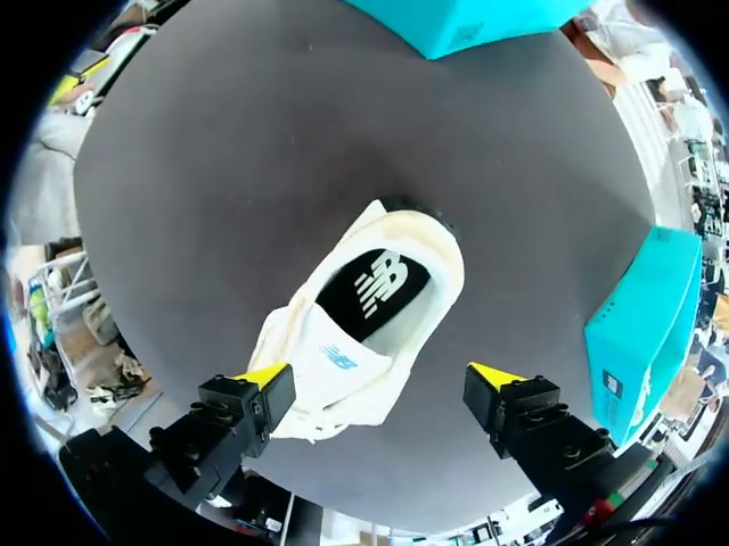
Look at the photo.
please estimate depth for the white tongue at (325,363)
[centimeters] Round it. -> 15
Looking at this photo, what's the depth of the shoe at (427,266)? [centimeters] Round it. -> 12
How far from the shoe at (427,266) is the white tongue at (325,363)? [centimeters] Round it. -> 9
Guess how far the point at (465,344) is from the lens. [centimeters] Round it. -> 25
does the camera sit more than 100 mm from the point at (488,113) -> yes
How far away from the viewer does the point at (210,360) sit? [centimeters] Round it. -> 25
